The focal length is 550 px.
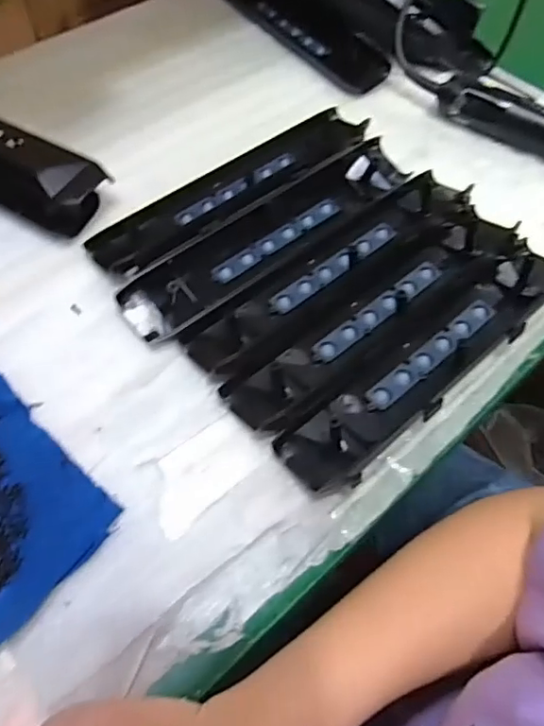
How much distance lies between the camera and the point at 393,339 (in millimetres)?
403

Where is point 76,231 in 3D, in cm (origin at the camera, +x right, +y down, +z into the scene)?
(-15.5, -10.4, 43.8)

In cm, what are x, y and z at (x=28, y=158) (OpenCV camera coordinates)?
(-19.4, -16.3, 44.3)

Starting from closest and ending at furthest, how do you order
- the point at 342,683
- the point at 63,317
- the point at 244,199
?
the point at 342,683 → the point at 63,317 → the point at 244,199

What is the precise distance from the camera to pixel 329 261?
435 mm

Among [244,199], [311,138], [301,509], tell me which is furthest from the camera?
[311,138]

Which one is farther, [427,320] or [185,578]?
[427,320]

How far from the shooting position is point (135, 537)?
323mm

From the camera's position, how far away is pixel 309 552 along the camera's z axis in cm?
32.5

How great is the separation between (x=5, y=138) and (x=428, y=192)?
1.173ft

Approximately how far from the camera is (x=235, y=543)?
326 millimetres

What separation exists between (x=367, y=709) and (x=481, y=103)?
50.7 centimetres

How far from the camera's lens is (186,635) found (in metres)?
0.303

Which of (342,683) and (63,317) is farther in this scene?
(63,317)

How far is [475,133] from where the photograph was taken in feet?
1.743

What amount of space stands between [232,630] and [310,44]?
0.575 m

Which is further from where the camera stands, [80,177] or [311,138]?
[311,138]

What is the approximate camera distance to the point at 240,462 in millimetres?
350

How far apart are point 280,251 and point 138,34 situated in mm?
354

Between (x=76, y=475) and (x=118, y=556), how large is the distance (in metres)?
0.058

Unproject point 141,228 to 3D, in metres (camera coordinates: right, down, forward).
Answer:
(-0.104, -0.107, 0.441)

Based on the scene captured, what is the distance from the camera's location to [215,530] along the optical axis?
1.076 ft

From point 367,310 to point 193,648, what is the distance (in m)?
0.252
